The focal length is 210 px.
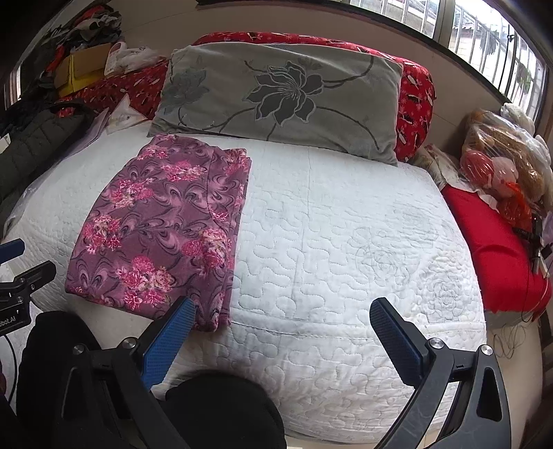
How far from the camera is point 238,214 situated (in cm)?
28.0

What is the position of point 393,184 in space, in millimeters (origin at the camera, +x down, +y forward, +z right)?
(-107, 410, 249)

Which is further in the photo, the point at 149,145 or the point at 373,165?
the point at 373,165

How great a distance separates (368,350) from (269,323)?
11.4 cm

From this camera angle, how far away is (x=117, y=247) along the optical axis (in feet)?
0.600

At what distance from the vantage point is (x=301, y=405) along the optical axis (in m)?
0.156

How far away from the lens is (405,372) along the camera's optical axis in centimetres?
6.1

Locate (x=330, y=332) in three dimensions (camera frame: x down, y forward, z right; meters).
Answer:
(0.106, 0.204, 0.054)

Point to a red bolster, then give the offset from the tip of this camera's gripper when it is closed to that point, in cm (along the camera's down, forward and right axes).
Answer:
(414, 103), offset (-42.0, 31.8, 39.8)

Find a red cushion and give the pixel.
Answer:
[495, 241]

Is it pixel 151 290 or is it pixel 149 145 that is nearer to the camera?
pixel 151 290

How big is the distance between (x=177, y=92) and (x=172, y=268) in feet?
1.542

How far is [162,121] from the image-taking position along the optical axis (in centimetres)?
43.0

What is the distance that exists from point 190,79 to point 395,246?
57.2 centimetres

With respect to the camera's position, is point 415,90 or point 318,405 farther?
point 415,90

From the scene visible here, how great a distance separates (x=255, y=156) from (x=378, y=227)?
260 millimetres

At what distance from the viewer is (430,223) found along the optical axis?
0.345m

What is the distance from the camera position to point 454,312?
223 mm

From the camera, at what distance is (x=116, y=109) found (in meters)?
0.506
